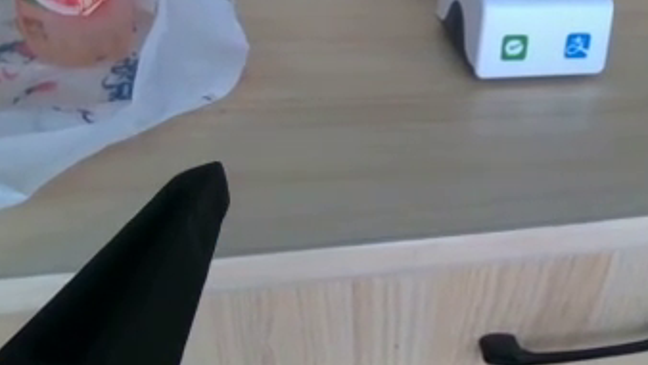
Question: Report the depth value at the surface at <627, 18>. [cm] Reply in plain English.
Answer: It's about 51.2 cm away.

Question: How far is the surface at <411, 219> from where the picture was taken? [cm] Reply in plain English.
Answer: The camera is 29.6 cm from the surface at <411, 219>.

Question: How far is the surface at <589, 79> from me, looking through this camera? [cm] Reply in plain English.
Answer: About 41.6 cm.

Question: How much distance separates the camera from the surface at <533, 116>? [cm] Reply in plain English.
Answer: That's 37.6 cm.

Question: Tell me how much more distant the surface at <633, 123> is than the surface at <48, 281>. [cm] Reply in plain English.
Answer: Just about 8.7 cm.

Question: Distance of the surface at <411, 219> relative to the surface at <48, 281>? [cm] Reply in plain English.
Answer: Close to 15.5 cm.

